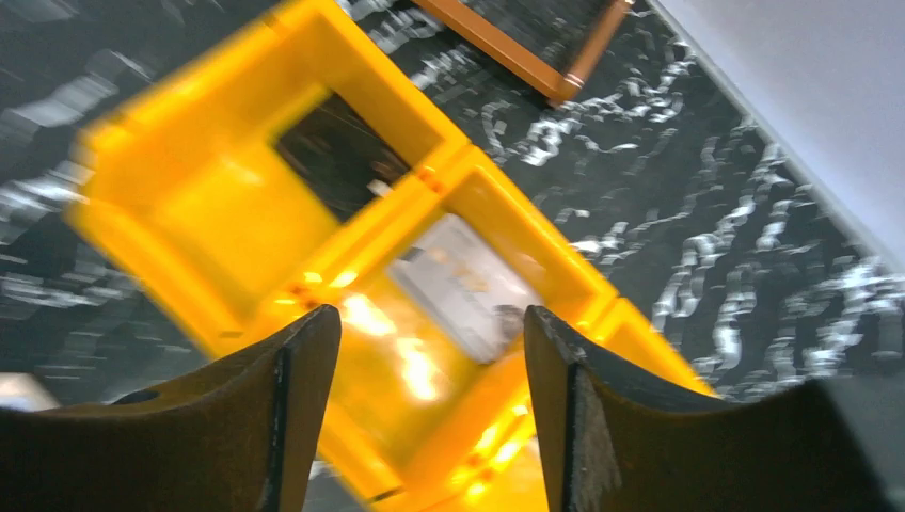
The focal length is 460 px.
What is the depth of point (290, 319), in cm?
22.0
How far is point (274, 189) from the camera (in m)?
0.30
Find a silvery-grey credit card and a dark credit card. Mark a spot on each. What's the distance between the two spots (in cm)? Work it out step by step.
Silvery-grey credit card: at (465, 283), depth: about 31.2 cm
Dark credit card: at (342, 160), depth: about 30.9 cm
Gap across the image: about 11.7 cm
Depth gap = 31.2 - 30.9 = 0.3 cm
Distance = sqrt(gap across the image^2 + depth gap^2) = sqrt(11.7^2 + 0.3^2) = 11.7 cm
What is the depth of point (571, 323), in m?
0.26
